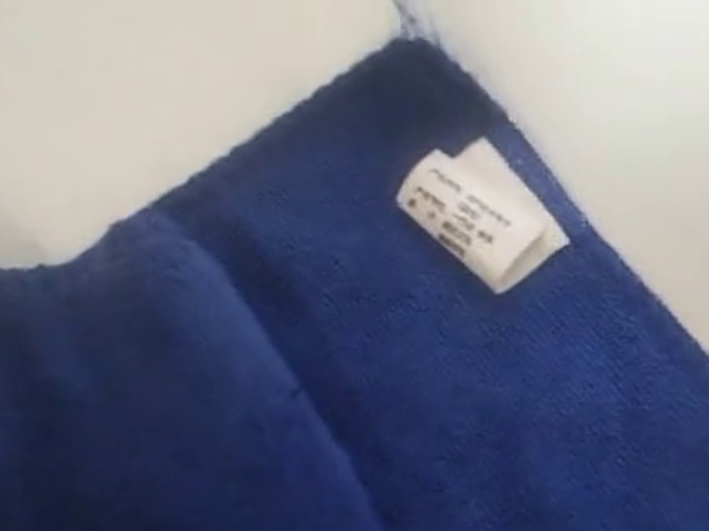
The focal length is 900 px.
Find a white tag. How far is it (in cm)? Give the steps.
Location: (481, 214)
Edge pixels: (428, 156), (529, 273)
Apparent span = sqrt((529 - 428)**2 + (273 - 156)**2) = 155 px
Real span ~ 2.7 cm
Distance from the camera = focal length * real span / apparent span = 900 * 2.7 / 155 = 15.7 cm
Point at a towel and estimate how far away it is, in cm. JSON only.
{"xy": [583, 420], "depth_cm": 14.3}
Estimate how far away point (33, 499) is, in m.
0.147
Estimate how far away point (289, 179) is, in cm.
16.0
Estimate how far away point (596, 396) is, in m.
0.144
